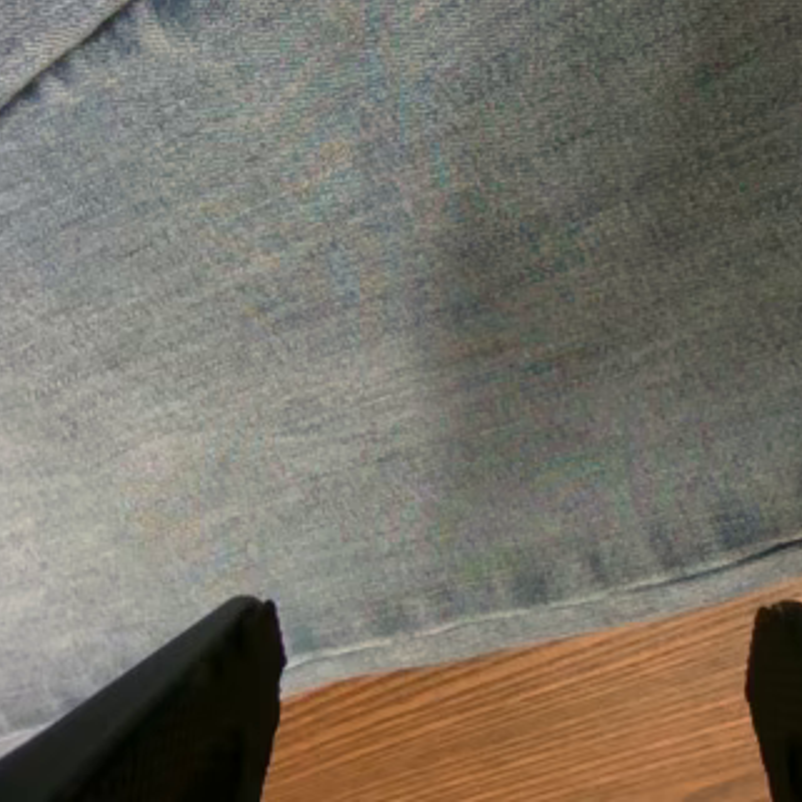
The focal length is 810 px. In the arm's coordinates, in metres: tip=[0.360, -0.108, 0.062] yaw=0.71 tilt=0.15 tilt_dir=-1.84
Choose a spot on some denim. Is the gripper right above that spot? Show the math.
Denim: at (510, 273)
Spot straight below the gripper: (557, 358)
Gap right in the image ≈ -0.008 m
Gap up in the image ≈ 0.016 m
Image right, in the arm's axes = (cos(yaw), sin(yaw)) = (cos(0.71), sin(0.71)) = (0.758, 0.652)
Image up, in the arm's axes = (-sin(yaw), cos(yaw)) = (-0.652, 0.758)
Move = gap right × image right + gap up × image up = -0.008 × (0.758, 0.652) + 0.016 × (-0.652, 0.758) = (-0.016, 0.007) m
New position = tip + move = (0.360, -0.108) + (-0.016, 0.007) = (0.344, -0.101) m
Distance to move = √((-0.016)² + 0.007²) = 0.017 m
Lined up (within 0.02 m)? 0.017 < 0.02, so yes
